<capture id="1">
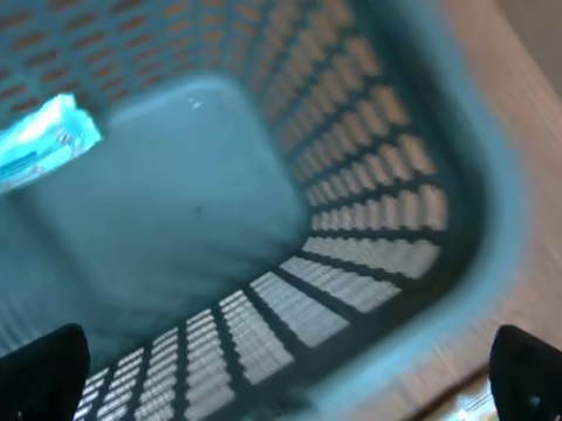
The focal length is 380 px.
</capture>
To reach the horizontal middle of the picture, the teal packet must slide right.
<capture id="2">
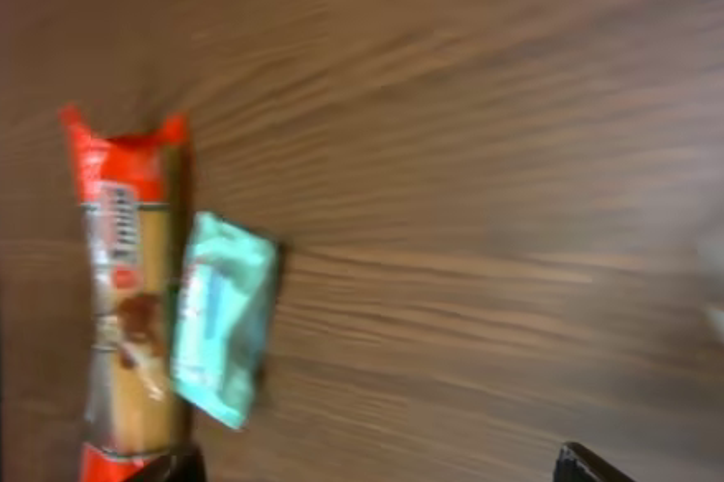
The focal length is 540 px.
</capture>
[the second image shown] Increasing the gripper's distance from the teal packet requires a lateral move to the right.
